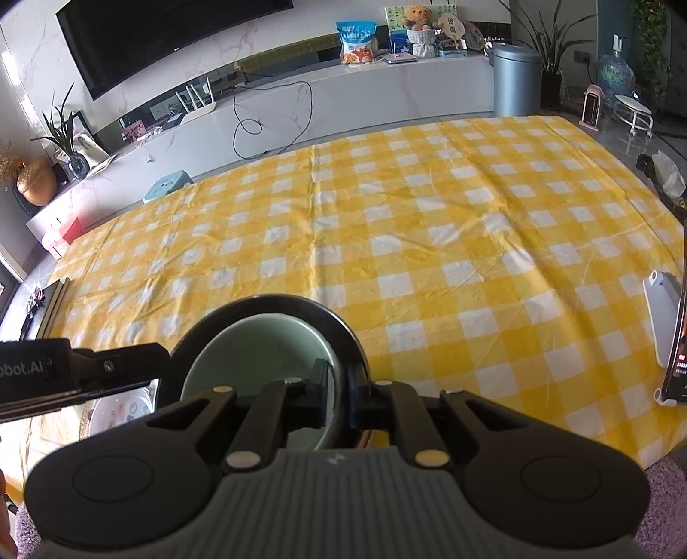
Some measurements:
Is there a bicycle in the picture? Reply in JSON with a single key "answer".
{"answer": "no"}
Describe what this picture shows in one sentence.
A black gripper is in front of a pale green bowl and a dark bowl on a table with a yellow and white checkered cloth, in a room with a television, plants and a long white ledge.
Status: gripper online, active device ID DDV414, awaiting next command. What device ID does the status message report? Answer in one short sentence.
The active device ID is DDV414.
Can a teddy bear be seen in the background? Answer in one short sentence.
Yes, a teddy bear can be seen in the background.
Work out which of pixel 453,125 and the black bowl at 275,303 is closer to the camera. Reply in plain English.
The black bowl at 275,303 is closer.
